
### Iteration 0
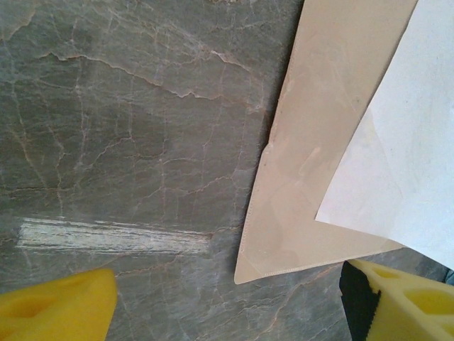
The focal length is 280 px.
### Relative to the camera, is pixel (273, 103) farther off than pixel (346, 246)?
no

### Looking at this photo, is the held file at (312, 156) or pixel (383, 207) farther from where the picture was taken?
Pixel (383, 207) sits farther back.

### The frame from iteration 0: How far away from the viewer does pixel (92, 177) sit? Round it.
Roughly 12 cm from the viewpoint.


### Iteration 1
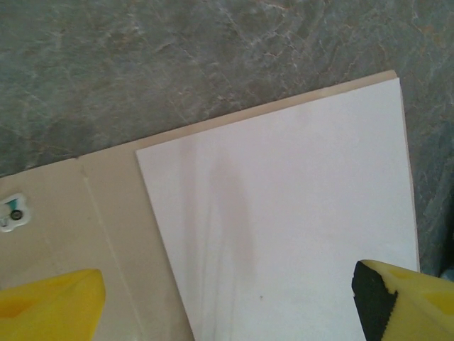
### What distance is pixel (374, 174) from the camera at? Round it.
21 cm or so.

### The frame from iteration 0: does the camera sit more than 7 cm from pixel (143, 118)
yes

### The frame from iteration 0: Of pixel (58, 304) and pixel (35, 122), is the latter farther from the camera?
yes

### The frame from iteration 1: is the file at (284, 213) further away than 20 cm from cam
no

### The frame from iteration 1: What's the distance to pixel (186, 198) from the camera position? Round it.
13 cm, roughly.

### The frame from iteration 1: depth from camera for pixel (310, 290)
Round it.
It's about 18 cm away.

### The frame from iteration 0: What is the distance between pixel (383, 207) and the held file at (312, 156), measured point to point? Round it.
Roughly 12 cm.

